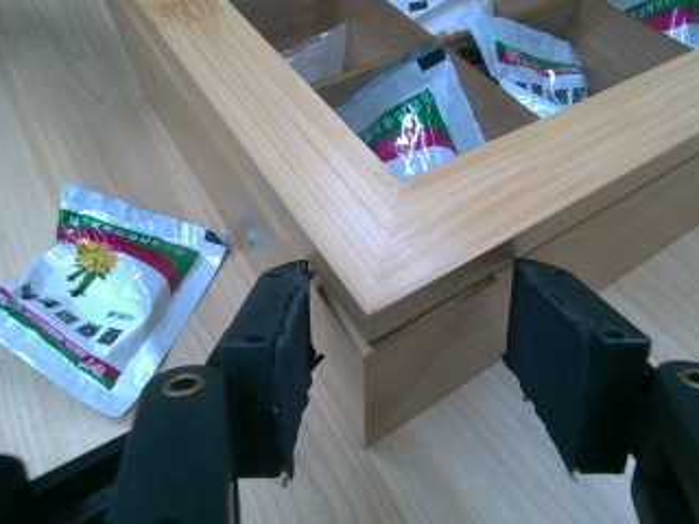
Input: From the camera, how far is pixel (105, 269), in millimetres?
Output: I'd estimate 190 mm.
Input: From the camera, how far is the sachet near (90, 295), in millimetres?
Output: I'd estimate 186 mm.
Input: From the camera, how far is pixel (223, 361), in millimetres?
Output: I'd estimate 69 mm.
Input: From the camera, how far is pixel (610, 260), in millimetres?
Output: I'd estimate 159 mm.
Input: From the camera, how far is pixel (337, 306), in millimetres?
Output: I'd estimate 84 mm.
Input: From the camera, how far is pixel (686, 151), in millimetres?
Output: I'd estimate 116 mm.
